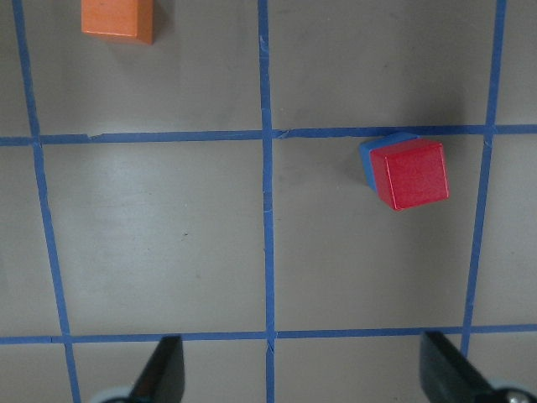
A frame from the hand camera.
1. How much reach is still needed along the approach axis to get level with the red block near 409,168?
0.177 meters.
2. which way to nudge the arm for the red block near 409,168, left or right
Right.
